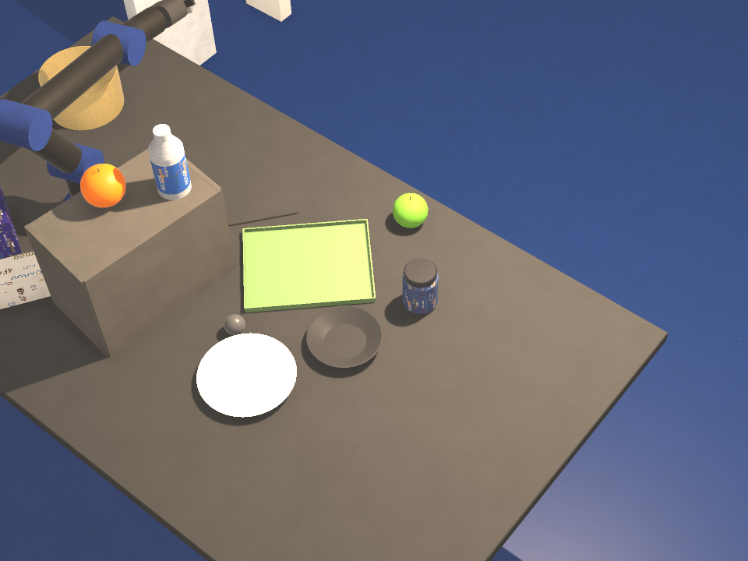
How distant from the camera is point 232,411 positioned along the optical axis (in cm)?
216.1

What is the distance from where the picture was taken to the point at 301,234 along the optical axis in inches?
95.64

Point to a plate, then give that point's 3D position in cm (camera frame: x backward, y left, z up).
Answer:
[246, 375], at (-222.2, 23.5, -17.5)

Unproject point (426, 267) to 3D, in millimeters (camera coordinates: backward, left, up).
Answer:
(-2249, -98, 24)

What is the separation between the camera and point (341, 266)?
2377mm

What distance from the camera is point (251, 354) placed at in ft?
7.380

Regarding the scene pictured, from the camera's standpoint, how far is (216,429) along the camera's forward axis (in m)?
2.156

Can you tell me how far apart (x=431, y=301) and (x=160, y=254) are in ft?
1.676

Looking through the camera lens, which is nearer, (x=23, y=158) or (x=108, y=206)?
(x=108, y=206)

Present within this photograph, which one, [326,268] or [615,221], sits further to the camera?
[615,221]

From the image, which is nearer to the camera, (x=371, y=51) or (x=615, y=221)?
(x=615, y=221)

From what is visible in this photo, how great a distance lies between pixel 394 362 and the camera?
223.5cm

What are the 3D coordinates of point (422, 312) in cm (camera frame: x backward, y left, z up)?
(-229.4, -9.3, -6.2)

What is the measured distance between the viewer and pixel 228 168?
2.552 m

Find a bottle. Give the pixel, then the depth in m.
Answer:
(169, 164), 2.121 m

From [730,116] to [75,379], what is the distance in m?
2.412

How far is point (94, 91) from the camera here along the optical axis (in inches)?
106.45

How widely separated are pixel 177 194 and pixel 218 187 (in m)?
0.077

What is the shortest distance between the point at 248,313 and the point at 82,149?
45.6 cm
